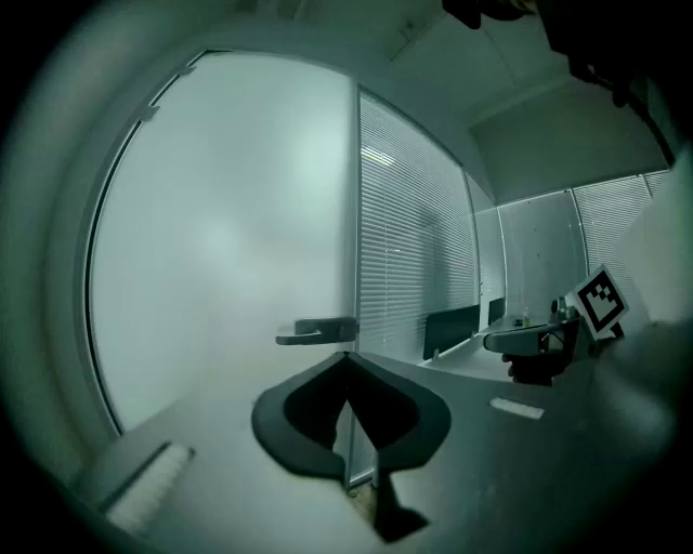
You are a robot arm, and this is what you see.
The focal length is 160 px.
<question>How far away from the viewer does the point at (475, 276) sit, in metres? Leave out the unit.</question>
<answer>1.153</answer>
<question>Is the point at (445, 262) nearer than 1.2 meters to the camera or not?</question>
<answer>Yep</answer>
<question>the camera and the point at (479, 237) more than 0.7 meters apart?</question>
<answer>Yep</answer>
